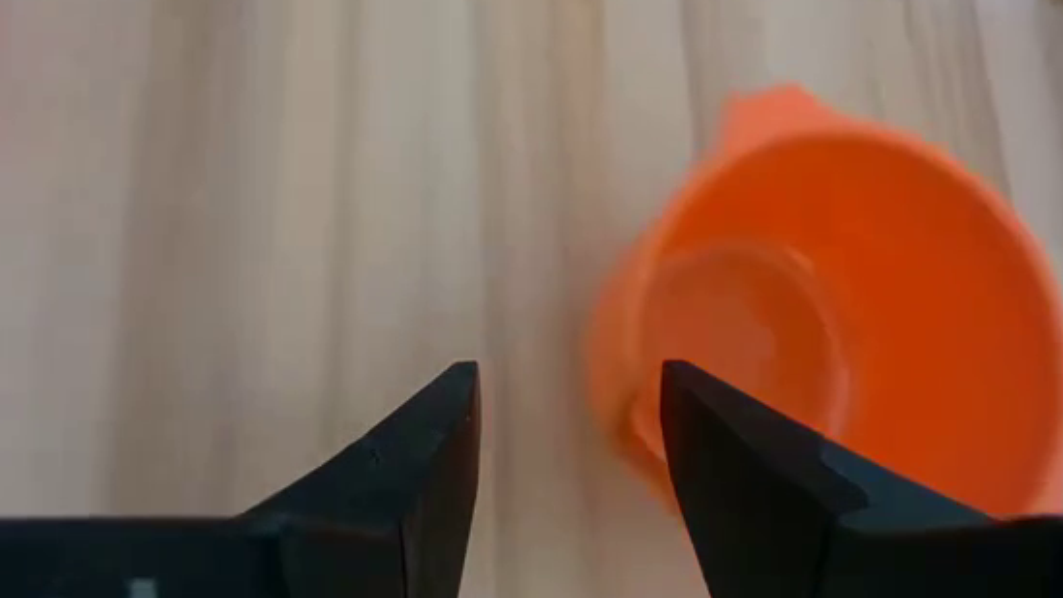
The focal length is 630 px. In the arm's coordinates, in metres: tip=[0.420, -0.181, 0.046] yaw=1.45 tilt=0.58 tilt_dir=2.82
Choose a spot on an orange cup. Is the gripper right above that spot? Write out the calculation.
Orange cup: at (854, 312)
Spot straight below the gripper: (535, 389)
Gap right in the image ≈ 0.076 m
Gap up in the image ≈ 0.017 m
Image right, in the arm's axes = (cos(yaw), sin(yaw)) = (cos(1.45), sin(1.45)) = (0.121, 0.993)
Image up, in the arm's axes = (-sin(yaw), cos(yaw)) = (-0.993, 0.121)
Move = gap right × image right + gap up × image up = 0.076 × (0.121, 0.993) + 0.017 × (-0.993, 0.121) = (-0.008, 0.078) m
New position = tip + move = (0.420, -0.181) + (-0.008, 0.078) = (0.412, -0.103) m
Distance to move = √((-0.008)² + 0.078²) = 0.078 m
Lined up (within 0.02 m)? 0.078 ≥ 0.02, so no
